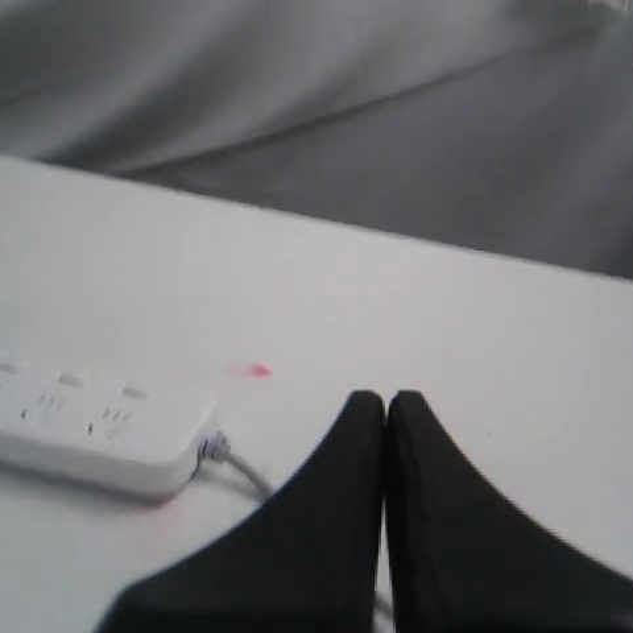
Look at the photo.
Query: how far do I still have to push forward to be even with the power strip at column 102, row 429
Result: In the gripper's forward direction, the gap from the tips to the power strip at column 102, row 429 measures 22.2 cm.
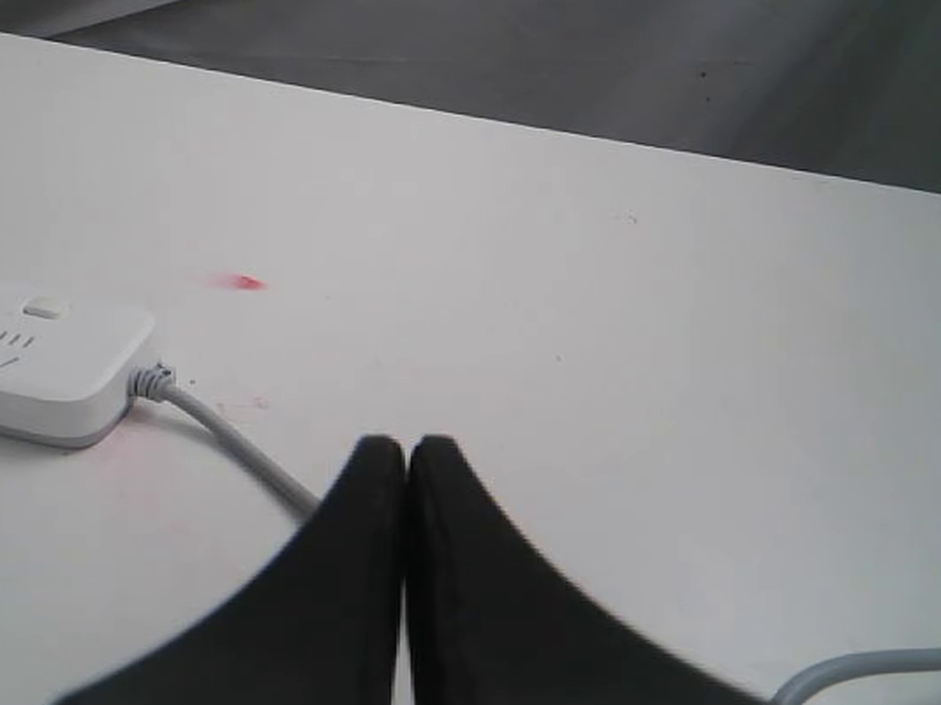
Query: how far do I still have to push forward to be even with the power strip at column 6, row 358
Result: In the gripper's forward direction, the gap from the tips to the power strip at column 6, row 358 measures 23.4 cm.
